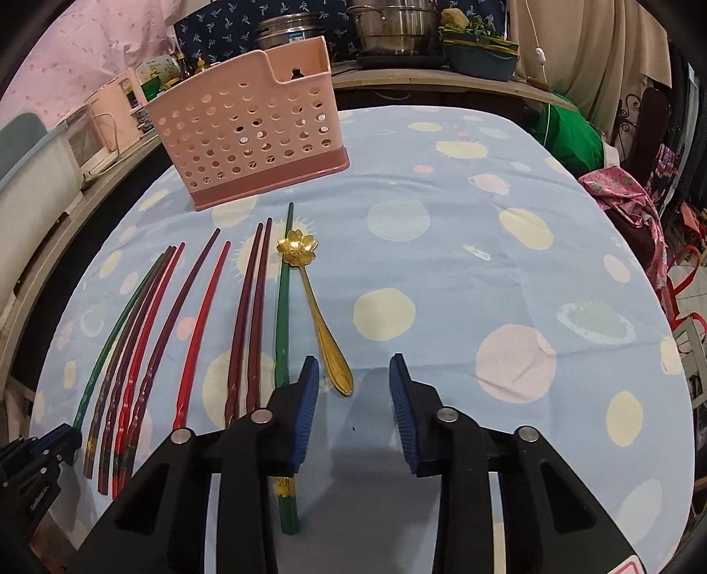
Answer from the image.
The gold flower spoon at (310, 288) lies at roughly 172 millimeters from the camera.
Looking at the pink holder at (252, 133) and point (298, 316), the one further back is the pink holder at (252, 133).
The distance from the camera to point (453, 365) is 130 millimeters.
Judging by eye, point (550, 383) is 112 millimeters from the camera.
Weighing point (408, 100) against point (338, 442) for camera distance, the nearer is point (338, 442).
Point (426, 193) appears at a camera distance of 213 millimeters.
The distance from the camera to point (567, 353) comes out to 119 millimeters.
